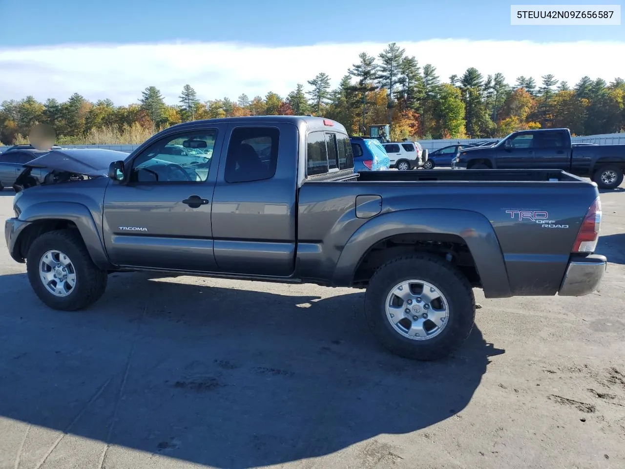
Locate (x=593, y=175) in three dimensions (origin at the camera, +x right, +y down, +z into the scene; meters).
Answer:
(9.40, -1.97, 16.58)

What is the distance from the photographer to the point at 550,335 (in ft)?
15.1

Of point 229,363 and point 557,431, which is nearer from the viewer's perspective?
point 557,431

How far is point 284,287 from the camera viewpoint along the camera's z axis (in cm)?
621

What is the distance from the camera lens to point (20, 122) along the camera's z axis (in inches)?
2212

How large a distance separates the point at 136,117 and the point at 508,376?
69248 mm

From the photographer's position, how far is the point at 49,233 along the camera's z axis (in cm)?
530

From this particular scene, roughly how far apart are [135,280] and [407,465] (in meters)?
4.82

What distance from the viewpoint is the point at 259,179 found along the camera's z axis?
448 cm

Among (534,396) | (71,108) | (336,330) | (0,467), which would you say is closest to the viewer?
(0,467)

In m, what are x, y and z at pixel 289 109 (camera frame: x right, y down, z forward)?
(-3.50, -19.25, 76.31)

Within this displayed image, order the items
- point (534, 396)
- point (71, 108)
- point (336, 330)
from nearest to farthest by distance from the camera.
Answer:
point (534, 396) → point (336, 330) → point (71, 108)

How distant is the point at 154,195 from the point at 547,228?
3497 millimetres

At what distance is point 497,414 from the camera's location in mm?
3301

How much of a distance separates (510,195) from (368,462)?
7.17 ft

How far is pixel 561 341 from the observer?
4.46 metres

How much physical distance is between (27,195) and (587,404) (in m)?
5.61

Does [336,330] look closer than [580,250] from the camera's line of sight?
No

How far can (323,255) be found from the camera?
430 cm

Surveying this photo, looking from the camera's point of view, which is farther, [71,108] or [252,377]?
[71,108]

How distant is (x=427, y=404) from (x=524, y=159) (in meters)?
14.7

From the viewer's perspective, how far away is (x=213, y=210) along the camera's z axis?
180 inches

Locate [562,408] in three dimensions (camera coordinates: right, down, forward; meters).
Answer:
(1.70, 1.18, 3.36)
